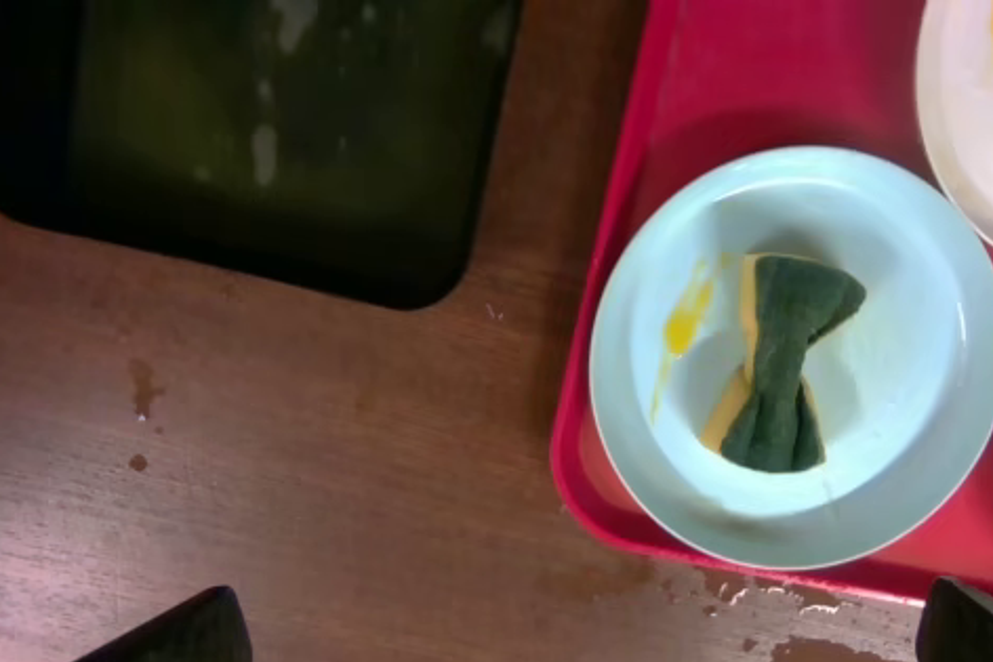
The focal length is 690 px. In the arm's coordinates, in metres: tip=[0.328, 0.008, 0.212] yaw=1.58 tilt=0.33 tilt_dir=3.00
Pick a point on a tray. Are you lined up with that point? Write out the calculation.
Tray: pixel (766, 74)
Going straight down, the gripper lands at: (562, 390)
Gap right in the image ≈ 0.089 m
Gap up in the image ≈ 0.139 m
Image right, in the arm's axes = (cos(yaw), sin(yaw)) = (cos(1.58), sin(1.58)) = (-0.009, 1.000)
Image up, in the arm's axes = (-sin(yaw), cos(yaw)) = (-1.000, -0.009)
Move = gap right × image right + gap up × image up = 0.089 × (-0.009, 1.000) + 0.139 × (-1.000, -0.009) = (-0.140, 0.088) m
New position = tip + move = (0.328, 0.008) + (-0.140, 0.088) = (0.188, 0.096) m
Distance to move = √((-0.140)² + 0.088²) = 0.165 m
Lined up (within 0.02 m)? 0.165 ≥ 0.02, so no
